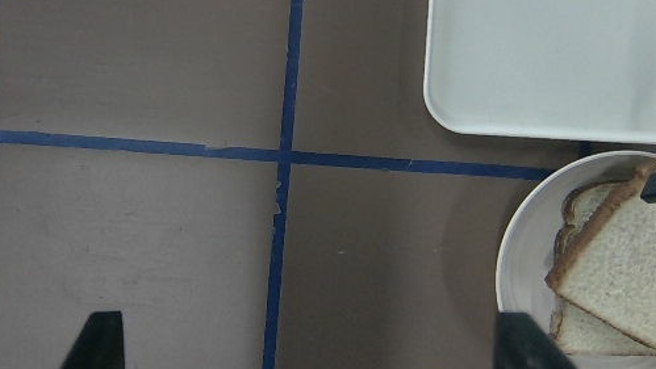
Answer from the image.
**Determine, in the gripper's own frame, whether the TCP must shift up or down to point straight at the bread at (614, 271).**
Move the gripper down.

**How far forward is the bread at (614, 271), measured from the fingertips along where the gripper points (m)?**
Estimated 0.29 meters.

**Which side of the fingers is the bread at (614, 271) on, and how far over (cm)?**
Should be 26 centimeters to the right.

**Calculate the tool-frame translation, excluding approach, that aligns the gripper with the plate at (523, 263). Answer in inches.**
Move the gripper 8 inches to the right and 4 inches down.

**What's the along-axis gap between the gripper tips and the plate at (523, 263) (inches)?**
Estimated 12 inches.

